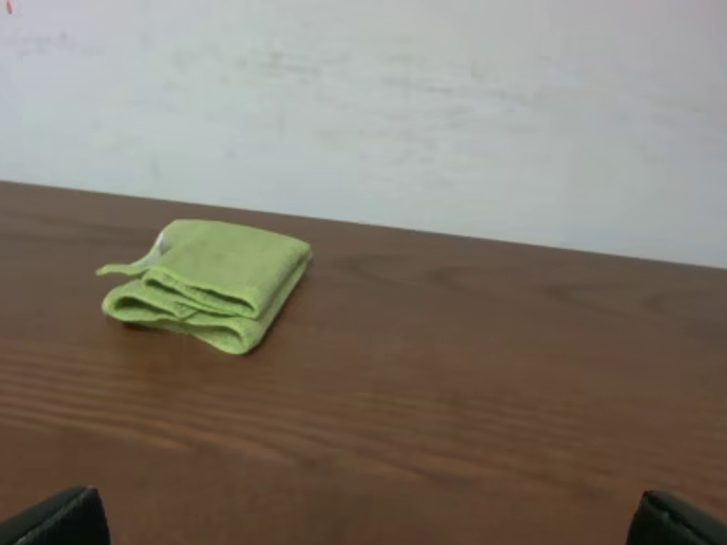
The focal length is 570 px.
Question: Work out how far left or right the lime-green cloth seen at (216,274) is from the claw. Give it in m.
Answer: Around 0.109 m left.

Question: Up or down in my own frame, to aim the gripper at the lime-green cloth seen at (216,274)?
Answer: Move down.

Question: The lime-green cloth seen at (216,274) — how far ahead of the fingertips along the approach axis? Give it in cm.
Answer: Around 31.9 cm forward.

